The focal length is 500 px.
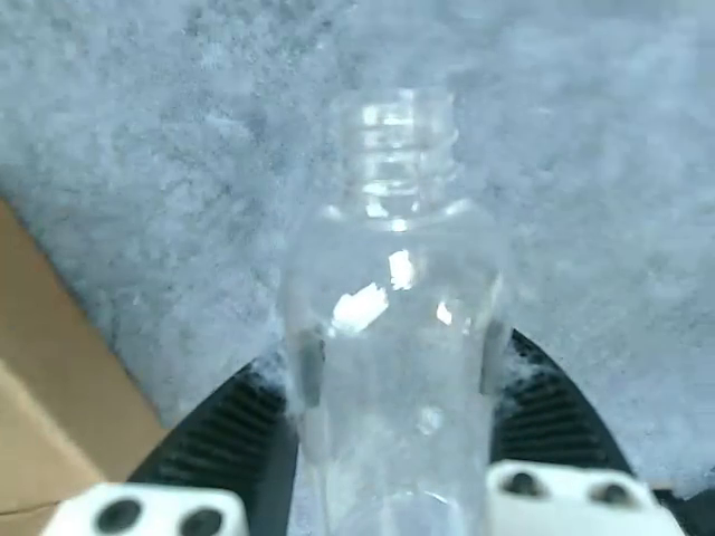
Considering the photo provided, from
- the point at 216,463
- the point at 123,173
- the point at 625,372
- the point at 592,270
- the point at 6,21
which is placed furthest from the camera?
the point at 625,372

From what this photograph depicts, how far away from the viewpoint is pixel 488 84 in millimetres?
137

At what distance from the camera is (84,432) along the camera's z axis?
149mm

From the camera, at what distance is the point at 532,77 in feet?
0.45

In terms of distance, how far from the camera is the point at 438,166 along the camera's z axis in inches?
5.58

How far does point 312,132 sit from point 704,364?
0.581 ft

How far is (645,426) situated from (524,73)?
166 millimetres

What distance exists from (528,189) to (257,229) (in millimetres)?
86

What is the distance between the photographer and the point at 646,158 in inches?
5.92

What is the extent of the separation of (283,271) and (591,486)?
0.11 metres

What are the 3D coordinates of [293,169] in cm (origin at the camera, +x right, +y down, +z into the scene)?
(-1.9, -2.9, 15.0)

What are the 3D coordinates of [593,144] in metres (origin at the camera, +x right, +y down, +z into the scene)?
(0.069, -0.035, 0.148)

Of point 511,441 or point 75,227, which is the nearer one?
point 511,441

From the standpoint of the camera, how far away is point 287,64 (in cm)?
13.3

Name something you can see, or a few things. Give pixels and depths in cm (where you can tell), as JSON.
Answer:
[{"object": "clear uncapped bottle", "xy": [391, 280]}, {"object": "cardboard box", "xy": [44, 369], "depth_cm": 14.1}]

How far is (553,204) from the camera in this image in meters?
0.16

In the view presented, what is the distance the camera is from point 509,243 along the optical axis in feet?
0.53

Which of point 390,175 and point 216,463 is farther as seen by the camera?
point 390,175
